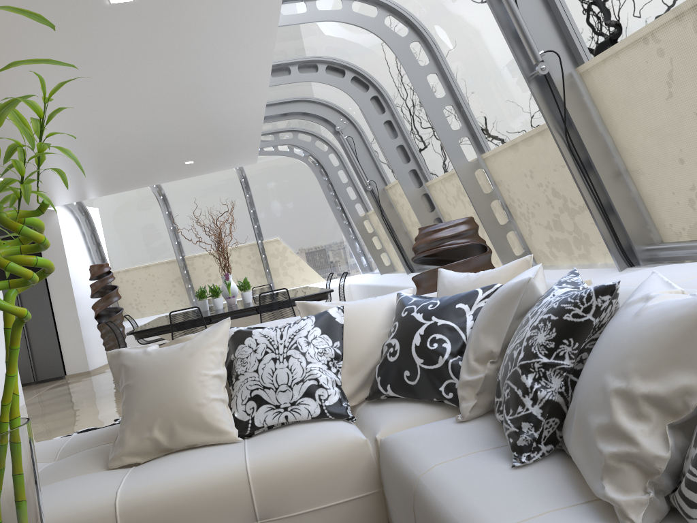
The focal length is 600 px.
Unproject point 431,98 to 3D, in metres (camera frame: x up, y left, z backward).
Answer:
(1.35, -0.69, -5.02)

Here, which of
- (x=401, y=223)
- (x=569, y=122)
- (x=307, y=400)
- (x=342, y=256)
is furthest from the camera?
(x=342, y=256)

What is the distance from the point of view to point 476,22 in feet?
14.0

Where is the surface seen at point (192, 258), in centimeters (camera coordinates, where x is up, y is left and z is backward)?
(6, 297, -1151)

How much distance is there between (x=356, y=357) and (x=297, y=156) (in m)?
8.22

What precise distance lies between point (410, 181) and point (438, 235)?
8.26ft

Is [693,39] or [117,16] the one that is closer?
[693,39]

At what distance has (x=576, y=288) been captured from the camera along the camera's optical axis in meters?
1.85

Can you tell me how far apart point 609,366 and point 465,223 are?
2.87m

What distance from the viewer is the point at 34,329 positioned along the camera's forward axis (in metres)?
10.5

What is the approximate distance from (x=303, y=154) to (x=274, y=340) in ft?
27.9

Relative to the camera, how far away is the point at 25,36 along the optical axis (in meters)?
3.83

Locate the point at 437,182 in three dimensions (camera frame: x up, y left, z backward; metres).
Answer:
(0.82, -0.91, -6.21)

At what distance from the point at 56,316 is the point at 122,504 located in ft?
31.0

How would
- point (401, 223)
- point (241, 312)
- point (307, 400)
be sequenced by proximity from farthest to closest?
1. point (401, 223)
2. point (241, 312)
3. point (307, 400)

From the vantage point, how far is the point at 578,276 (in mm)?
2020

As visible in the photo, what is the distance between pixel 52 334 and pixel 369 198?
20.6 feet

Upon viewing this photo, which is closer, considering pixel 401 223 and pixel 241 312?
pixel 241 312

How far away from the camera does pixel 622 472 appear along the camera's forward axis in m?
1.24

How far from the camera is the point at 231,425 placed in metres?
2.47

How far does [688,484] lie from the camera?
44.6 inches

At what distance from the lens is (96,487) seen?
86.9 inches

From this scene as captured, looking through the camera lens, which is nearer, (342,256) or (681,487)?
(681,487)
